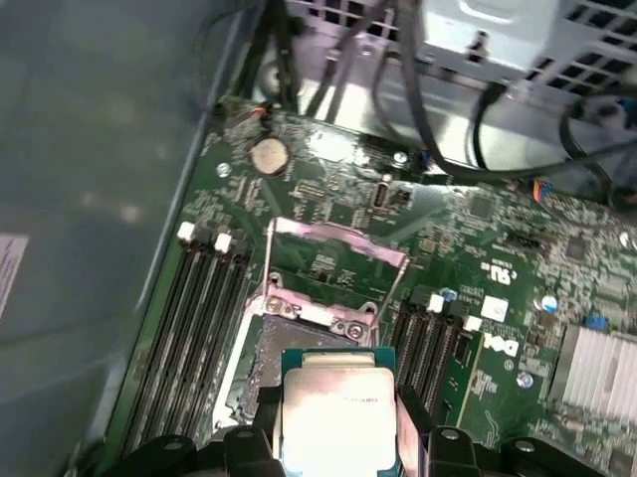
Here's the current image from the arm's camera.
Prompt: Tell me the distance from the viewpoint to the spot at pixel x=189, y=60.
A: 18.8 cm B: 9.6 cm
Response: A: 18.8 cm

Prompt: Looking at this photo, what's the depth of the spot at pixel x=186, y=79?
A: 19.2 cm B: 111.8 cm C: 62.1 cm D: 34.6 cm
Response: A: 19.2 cm

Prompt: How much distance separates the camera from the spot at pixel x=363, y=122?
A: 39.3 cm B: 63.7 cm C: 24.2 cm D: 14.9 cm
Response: C: 24.2 cm

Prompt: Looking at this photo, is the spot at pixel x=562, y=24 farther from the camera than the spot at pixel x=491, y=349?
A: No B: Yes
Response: A: No

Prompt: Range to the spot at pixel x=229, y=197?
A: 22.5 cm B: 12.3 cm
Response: A: 22.5 cm

